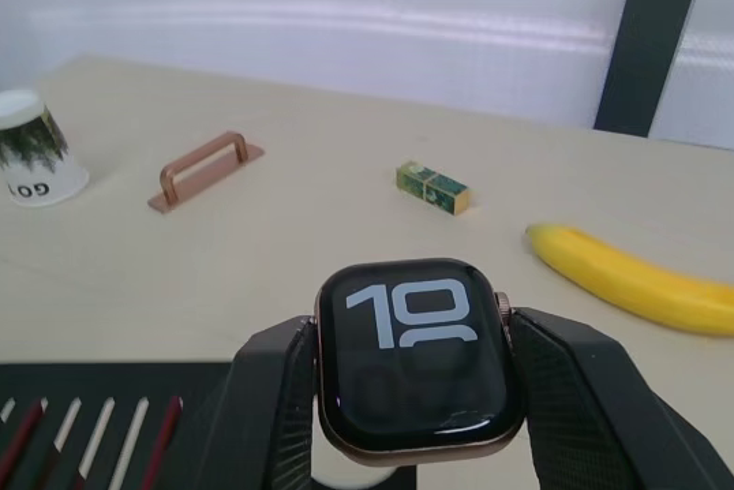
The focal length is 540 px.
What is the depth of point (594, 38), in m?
0.653
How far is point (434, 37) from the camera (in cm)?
72.2
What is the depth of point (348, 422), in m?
0.091
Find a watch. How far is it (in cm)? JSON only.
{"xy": [419, 384], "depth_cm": 9.1}
